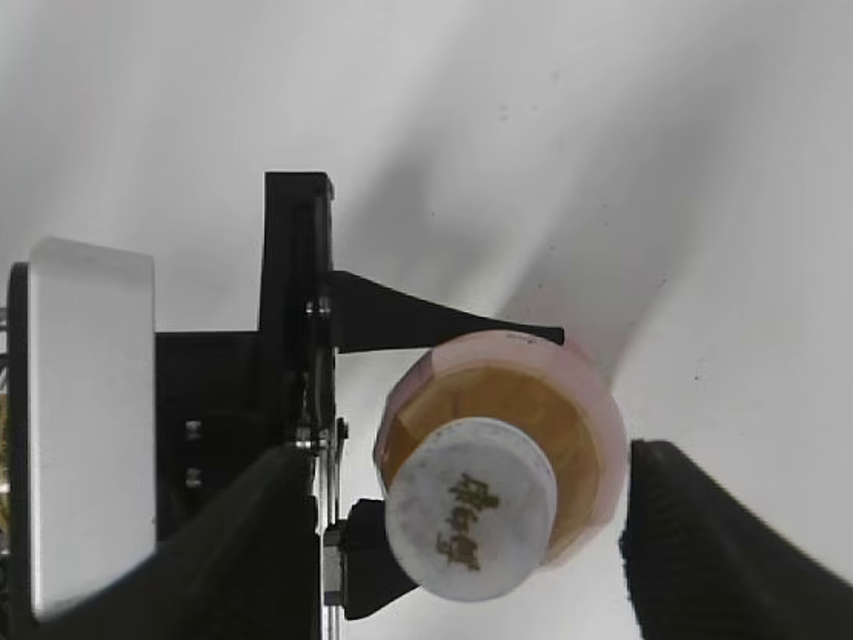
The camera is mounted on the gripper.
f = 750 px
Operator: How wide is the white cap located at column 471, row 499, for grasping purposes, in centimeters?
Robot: 3.2 cm
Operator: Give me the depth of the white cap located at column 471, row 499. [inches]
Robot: 5.1 in
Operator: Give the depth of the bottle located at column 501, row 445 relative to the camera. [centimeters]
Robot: 13.2 cm
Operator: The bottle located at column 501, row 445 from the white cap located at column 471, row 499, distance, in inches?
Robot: 0.4 in
